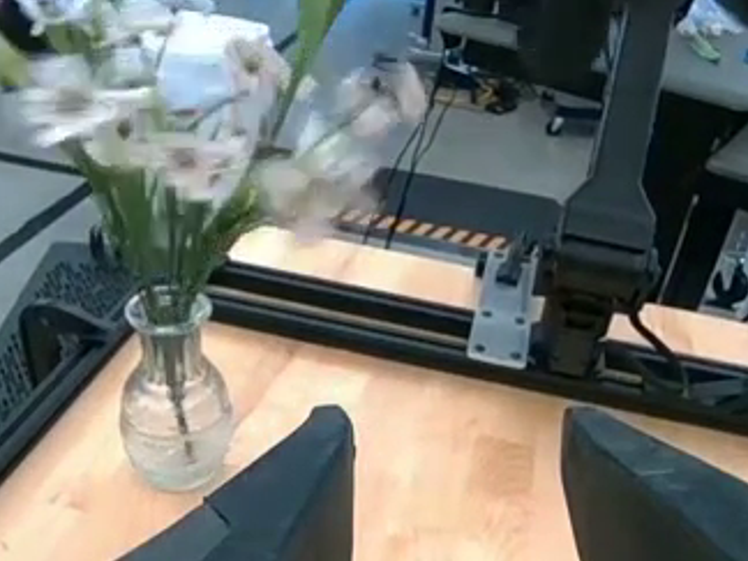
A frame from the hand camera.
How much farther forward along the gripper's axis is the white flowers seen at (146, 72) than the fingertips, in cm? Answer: 24.5
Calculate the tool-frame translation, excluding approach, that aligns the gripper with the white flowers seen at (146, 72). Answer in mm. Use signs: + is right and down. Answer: (-119, -48)
